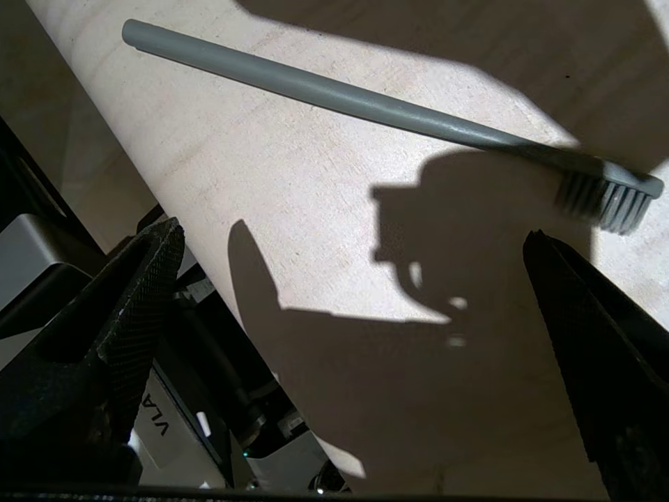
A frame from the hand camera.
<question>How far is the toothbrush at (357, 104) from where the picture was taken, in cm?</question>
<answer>Estimated at 14.3 cm.</answer>
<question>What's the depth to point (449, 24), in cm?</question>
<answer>Looks like 13.7 cm.</answer>
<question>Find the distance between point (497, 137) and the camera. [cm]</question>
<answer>It's 13.5 cm away.</answer>
